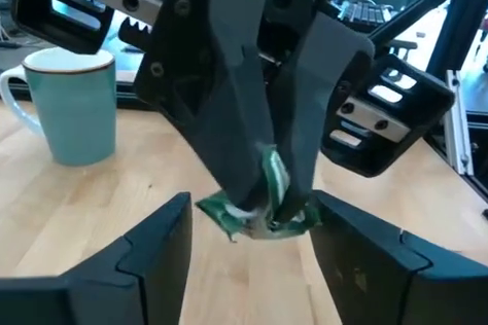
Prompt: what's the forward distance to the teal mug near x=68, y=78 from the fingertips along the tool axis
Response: For the fingertips to be even with the teal mug near x=68, y=78, the arm must advance 9.4 in.

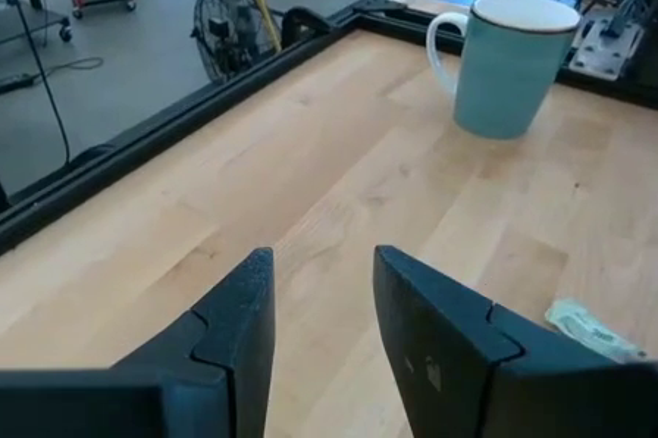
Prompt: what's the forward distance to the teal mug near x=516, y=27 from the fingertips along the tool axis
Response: For the fingertips to be even with the teal mug near x=516, y=27, the arm must advance 13.1 in.

